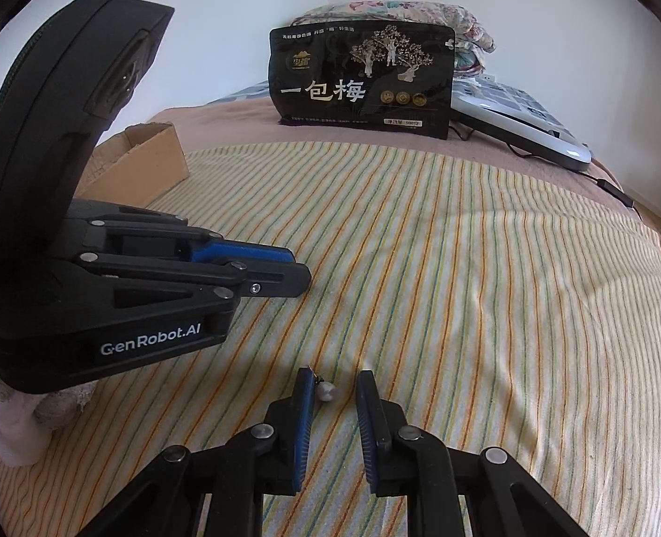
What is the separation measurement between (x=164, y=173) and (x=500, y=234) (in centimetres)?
30.3

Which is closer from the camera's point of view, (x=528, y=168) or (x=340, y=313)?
(x=340, y=313)

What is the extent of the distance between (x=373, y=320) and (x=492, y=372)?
63mm

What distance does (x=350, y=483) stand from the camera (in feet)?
0.286

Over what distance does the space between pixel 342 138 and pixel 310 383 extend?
286mm

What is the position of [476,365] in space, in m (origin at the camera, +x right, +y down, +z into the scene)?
(0.068, 0.043, 0.115)

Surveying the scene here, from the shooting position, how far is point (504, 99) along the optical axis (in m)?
0.682

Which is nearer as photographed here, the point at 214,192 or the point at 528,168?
the point at 214,192

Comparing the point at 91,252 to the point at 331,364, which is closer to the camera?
the point at 91,252

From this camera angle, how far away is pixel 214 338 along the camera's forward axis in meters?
0.085

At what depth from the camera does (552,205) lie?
20.4cm

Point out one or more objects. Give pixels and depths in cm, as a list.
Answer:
- cardboard box [144,161]: 21.8 cm

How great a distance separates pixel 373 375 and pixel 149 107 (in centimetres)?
77.8

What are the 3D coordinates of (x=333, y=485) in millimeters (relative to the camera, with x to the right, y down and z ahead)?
(1, 82, 87)

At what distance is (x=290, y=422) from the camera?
0.080 metres

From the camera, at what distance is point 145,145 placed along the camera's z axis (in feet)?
0.693

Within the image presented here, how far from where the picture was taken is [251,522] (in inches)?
1.64

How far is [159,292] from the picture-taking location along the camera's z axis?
72 mm
